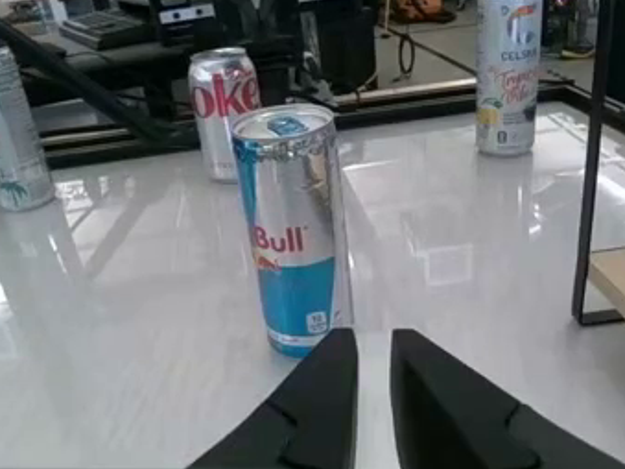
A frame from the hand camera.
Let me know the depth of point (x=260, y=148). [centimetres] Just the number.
28.9

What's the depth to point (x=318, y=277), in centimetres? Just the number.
32.2

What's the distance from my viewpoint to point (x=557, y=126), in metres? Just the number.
0.684

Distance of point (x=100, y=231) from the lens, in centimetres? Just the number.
53.0

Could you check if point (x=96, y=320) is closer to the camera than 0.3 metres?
No

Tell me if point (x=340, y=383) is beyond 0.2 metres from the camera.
No

